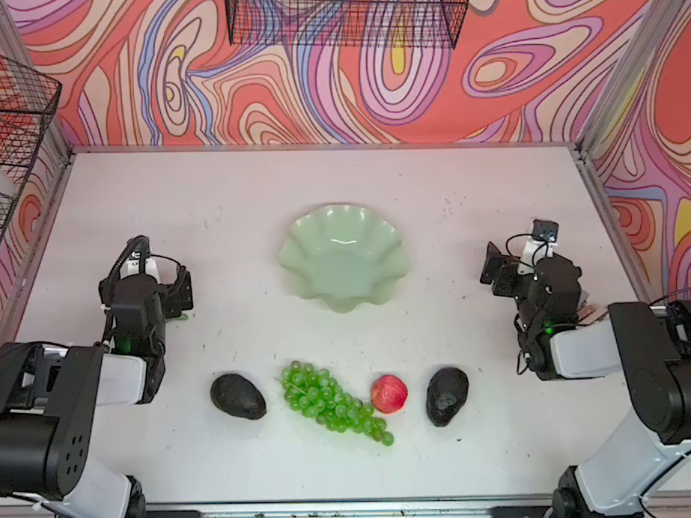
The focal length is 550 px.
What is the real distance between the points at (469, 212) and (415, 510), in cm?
57.1
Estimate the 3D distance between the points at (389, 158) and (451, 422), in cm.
61.3
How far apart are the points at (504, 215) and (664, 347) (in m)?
0.625
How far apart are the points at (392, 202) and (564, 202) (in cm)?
36.0
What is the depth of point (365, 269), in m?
1.040
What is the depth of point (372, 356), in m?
0.927
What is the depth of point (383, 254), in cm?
102.9
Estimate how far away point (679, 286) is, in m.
0.994
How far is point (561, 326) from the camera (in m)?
0.774
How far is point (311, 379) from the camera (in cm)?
86.4
